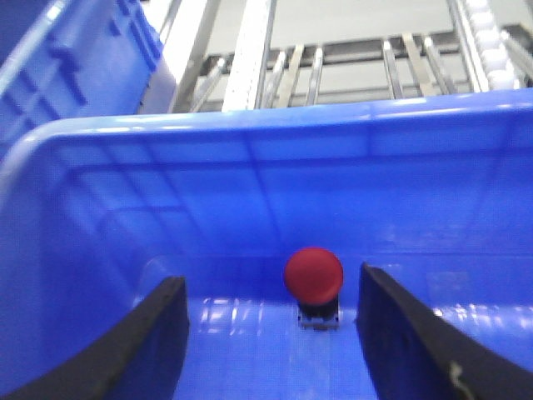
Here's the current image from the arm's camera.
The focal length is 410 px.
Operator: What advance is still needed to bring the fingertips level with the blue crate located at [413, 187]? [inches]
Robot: 5.7
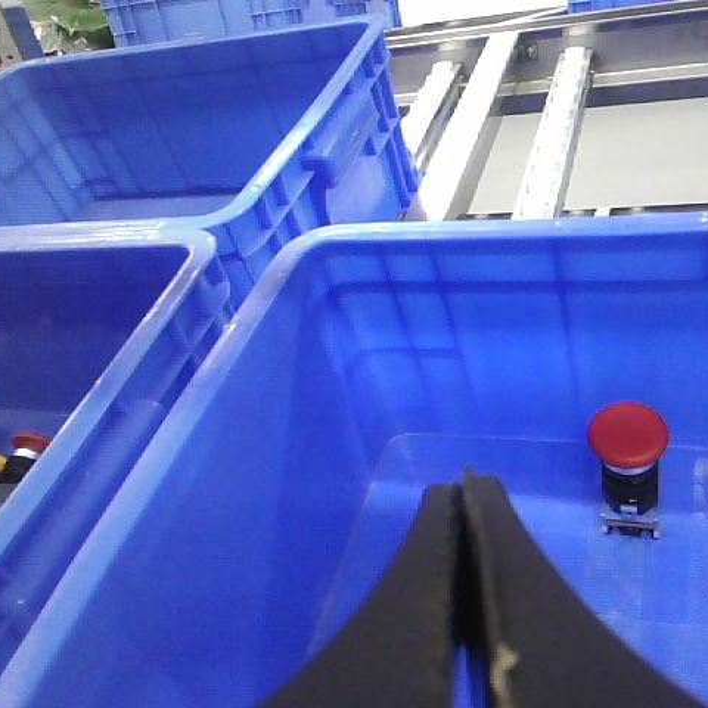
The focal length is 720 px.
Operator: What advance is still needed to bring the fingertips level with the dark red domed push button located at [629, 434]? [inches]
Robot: 8.6
